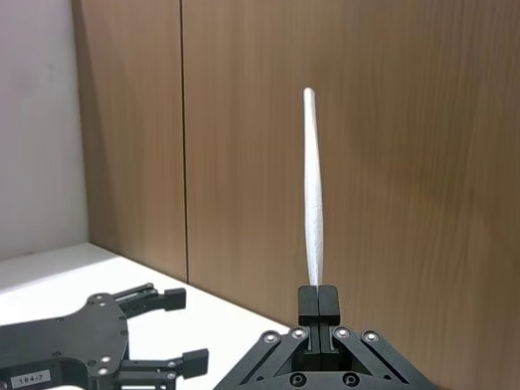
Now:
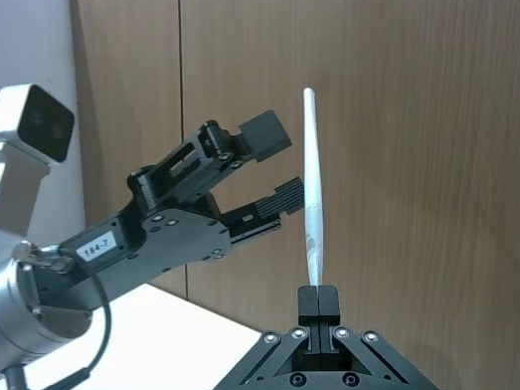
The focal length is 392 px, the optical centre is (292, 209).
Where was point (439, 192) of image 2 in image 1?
[436, 178]
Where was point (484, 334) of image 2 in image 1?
[477, 316]
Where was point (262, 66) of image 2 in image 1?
[263, 52]
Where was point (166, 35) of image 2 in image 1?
[167, 20]
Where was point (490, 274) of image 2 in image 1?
[484, 257]
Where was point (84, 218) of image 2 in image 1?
[85, 201]
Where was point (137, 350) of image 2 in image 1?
[140, 331]
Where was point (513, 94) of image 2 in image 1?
[509, 81]
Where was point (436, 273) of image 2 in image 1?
[432, 256]
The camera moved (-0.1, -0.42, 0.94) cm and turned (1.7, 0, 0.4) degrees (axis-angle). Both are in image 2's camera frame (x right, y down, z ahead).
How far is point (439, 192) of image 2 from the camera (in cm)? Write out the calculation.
Match in image 1: (436, 178)
Lens distortion: small
Without the rotation = (436, 178) rotated by (-1.7, 0, -0.4) degrees = (436, 189)
Disparity in x = 436 - 439 = -3 px, too small to triangulate
Estimated depth ≈ 38.9 cm
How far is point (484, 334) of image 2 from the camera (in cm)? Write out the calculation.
Match in image 1: (477, 316)
Lens distortion: small
Without the rotation = (477, 316) rotated by (-1.7, 0, -0.4) degrees = (479, 327)
Disparity in y = 327 - 334 = -7 px, too small to triangulate
Estimated depth ≈ 38.2 cm
